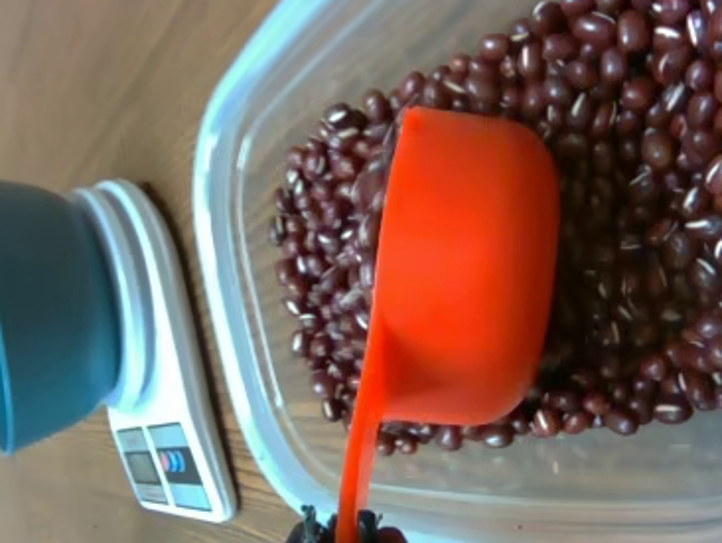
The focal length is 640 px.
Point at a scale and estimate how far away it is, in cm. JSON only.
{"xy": [162, 421], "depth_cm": 38.7}
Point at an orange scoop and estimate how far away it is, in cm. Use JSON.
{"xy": [470, 228], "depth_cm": 10.9}
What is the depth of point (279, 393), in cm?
18.0
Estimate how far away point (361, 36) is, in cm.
13.8
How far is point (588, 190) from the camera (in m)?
0.14
